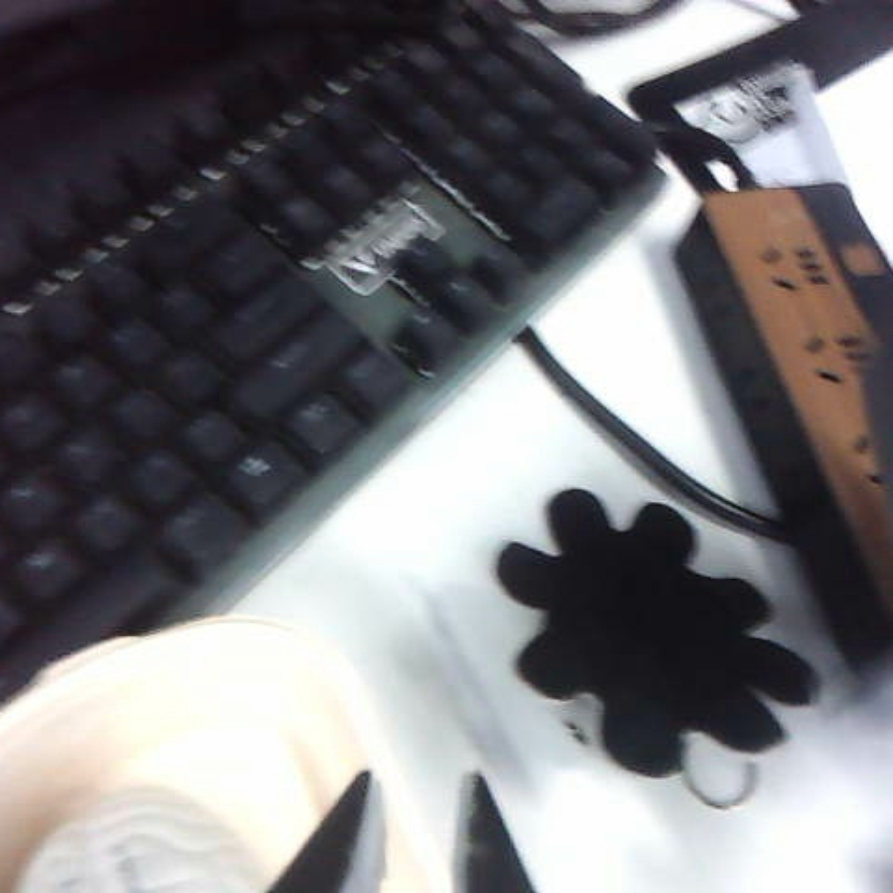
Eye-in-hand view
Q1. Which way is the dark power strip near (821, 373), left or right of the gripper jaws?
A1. Right, no doubt.

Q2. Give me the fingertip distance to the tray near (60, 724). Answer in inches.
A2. About 6.5 inches.

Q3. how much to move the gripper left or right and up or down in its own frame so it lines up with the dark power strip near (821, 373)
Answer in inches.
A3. Shift 4.8 inches right and 1.8 inches down.

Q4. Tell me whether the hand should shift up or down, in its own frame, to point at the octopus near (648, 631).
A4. You'd move down.

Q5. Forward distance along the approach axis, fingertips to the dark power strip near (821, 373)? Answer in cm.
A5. Close to 21.9 centimetres.

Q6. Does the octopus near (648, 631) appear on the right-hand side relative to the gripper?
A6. yes

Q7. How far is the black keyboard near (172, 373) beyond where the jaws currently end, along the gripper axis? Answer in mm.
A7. Looks like 174 millimetres.

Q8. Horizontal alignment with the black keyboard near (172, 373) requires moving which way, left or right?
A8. Pretty sure it's left.

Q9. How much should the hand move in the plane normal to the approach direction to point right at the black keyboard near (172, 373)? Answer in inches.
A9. Move 3.7 inches left and 1.1 inches down.

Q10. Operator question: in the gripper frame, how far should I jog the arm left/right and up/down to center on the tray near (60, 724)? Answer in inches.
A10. Move the gripper 4.1 inches left and 3.5 inches down.

